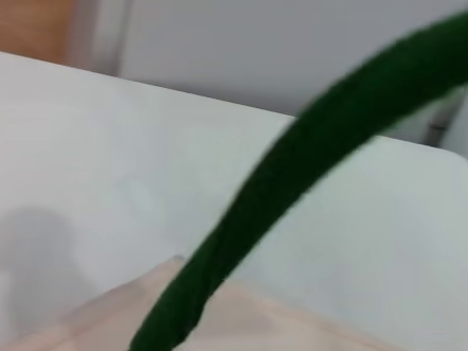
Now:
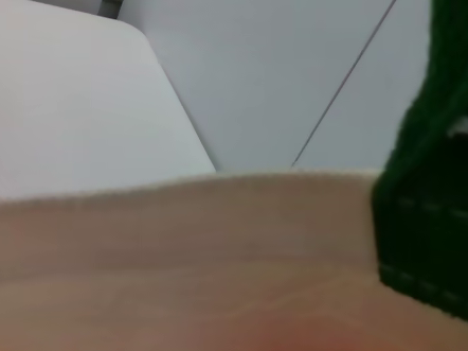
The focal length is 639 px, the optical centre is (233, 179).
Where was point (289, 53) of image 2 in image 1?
out of view
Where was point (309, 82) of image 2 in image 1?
out of view
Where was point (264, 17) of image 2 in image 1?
out of view
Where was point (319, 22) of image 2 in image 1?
out of view
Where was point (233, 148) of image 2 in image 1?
out of view
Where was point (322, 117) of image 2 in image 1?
out of view
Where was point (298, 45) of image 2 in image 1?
out of view
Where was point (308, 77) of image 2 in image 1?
out of view
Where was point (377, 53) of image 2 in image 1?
out of view
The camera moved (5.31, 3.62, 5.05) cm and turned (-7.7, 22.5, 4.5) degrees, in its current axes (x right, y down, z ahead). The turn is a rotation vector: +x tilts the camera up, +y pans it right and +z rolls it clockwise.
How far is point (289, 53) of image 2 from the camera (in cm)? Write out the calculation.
Match in image 1: out of view, so can't triangulate
Estimated depth ≈ 50.4 cm
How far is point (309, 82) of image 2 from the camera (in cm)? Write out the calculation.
Match in image 1: out of view, so can't triangulate
Estimated depth ≈ 48.2 cm
